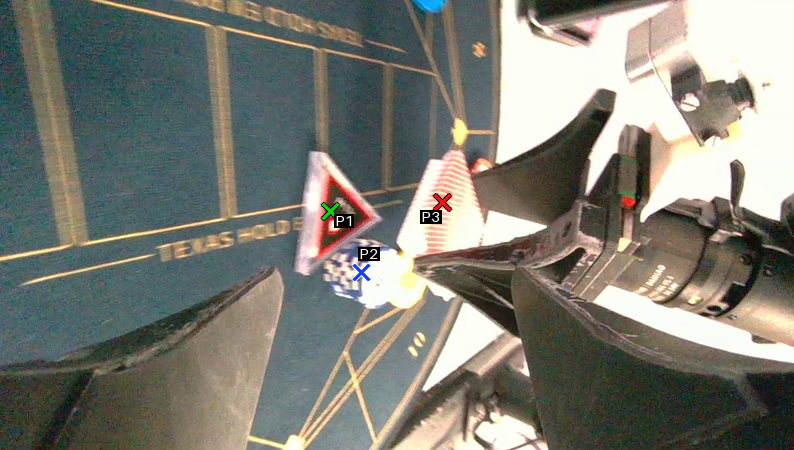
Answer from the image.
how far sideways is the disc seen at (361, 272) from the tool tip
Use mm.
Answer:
The off-center distance of the disc seen at (361, 272) from the gripper centerline is 21 millimeters left.
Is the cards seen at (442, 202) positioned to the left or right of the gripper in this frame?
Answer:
Measured against the claw, the cards seen at (442, 202) lie right.
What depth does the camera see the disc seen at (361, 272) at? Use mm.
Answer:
From where the picture was taken, the disc seen at (361, 272) is about 242 millimeters away.
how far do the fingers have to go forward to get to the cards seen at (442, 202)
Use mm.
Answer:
Ignoring sideways offset, the cards seen at (442, 202) are ahead of the fingertips along the tool axis by 88 millimeters.
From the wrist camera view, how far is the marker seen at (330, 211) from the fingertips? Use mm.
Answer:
Straight-line range from the fingertips to the marker seen at (330, 211): 105 millimeters.
